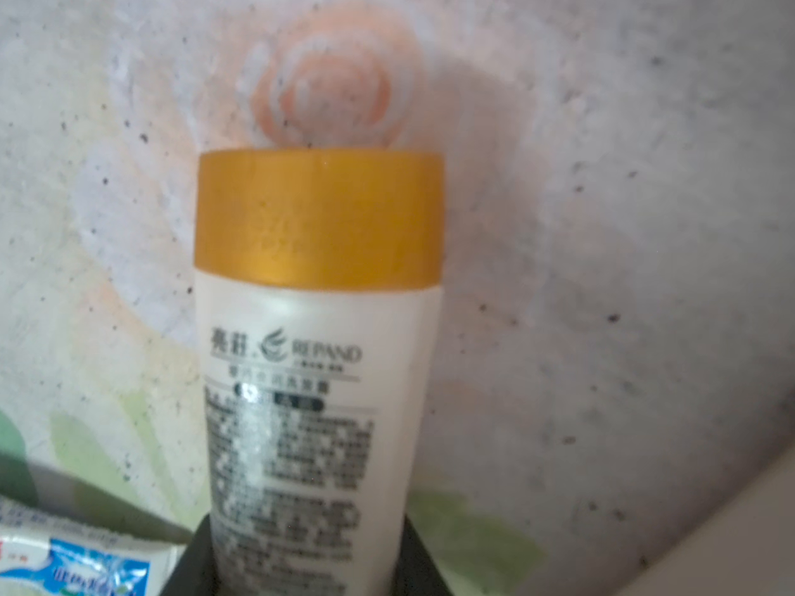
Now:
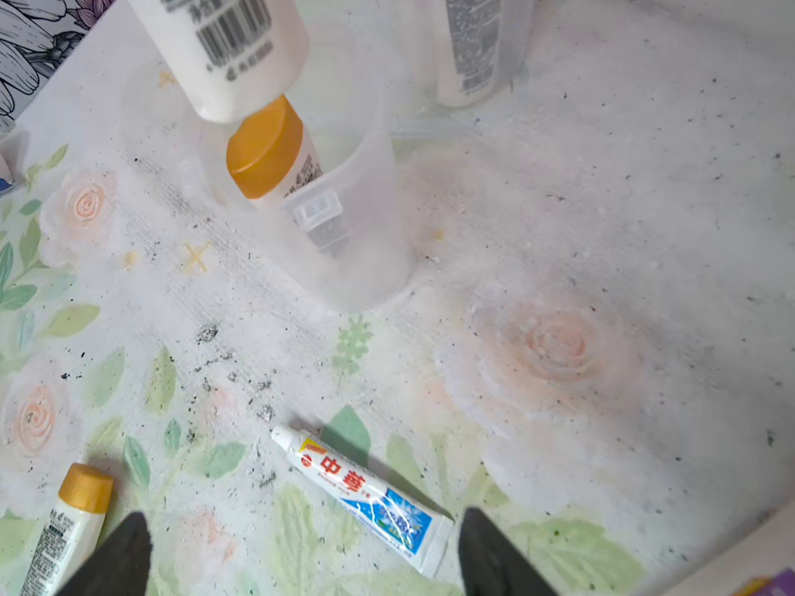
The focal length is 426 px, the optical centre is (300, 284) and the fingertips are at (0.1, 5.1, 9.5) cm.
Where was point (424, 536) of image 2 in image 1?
[144, 595]
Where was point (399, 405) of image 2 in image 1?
[46, 353]
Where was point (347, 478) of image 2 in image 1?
out of view
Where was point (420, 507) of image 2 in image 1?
[124, 550]
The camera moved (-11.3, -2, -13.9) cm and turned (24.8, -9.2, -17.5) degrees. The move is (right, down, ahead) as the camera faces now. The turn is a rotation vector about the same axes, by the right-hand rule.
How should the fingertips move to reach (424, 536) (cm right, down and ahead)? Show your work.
Same point in image 1: (144, 595)
Lens distortion: small
Corrected for the turn = (144, 595) rotated by (-24.8, 9.2, 17.5) degrees = (-3, 881)
Shift in x = -3 - 424 = -427 px
Pixels from centre = -3 - 300 = -303 px
Depth = (focal length × move right - pixels from centre × move ahead) / shift = (426 × (-11.3) - (-303) × (-13.9)) / (-427) = (-4813.8 - 4211.7) / (-427) = -9025.5 / (-427) = 21.1 cm
Right of the camera ≈ 6.1 cm
Down from the camera ≈ 11.6 cm
Offset = (right, down, depth) - fingertips = (6.1, 11.6, 21.1) - (0.1, 5.1, 9.5) = (6.0, 6.5, 11.6) cm
Is that point where the fingertips would close? no
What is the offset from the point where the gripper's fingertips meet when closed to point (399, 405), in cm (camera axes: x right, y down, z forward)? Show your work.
Same point in image 1: (46, 353)
Lens distortion: small
Corrected for the turn = (46, 353) rotated by (-24.8, 9.2, 17.5) degrees = (67, 471)
Shift in x = 67 - 399 = -332 px
Pixels from centre = 67 - 300 = -233 px
Depth = (focal length × move right - pixels from centre × move ahead) / shift = (426 × (-11.3) - (-233) × (-13.9)) / (-332) = (-4813.8 - 3238.7) / (-332) = -8052.5 / (-332) = 24.3 cm
Right of the camera ≈ 5.6 cm
Down from the camera ≈ 6.4 cm
Offset = (right, down, depth) - fingertips = (5.6, 6.4, 24.3) - (0.1, 5.1, 9.5) = (5.5, 1.3, 14.8) cm
Is that point where the fingertips would close? no
